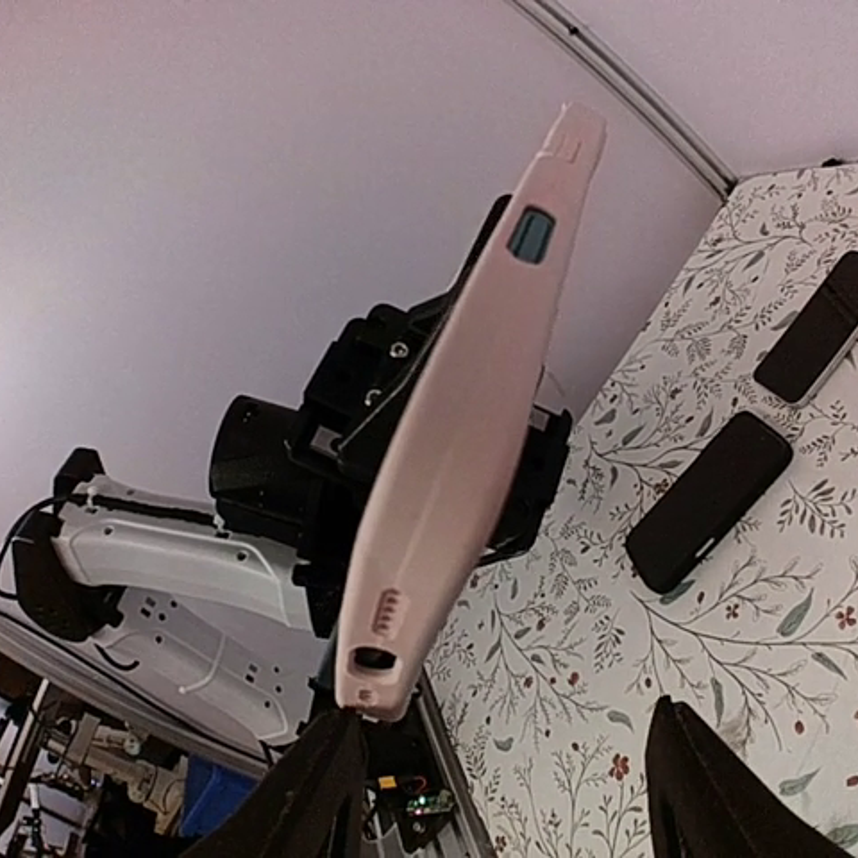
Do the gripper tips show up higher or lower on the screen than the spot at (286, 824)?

Higher.

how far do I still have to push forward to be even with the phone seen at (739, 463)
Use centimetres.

31.6 cm.

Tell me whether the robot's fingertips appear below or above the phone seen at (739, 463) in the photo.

Below.

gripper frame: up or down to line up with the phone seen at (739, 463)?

Down.

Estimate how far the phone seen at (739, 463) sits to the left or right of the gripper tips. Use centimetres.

Right 18.3 cm.

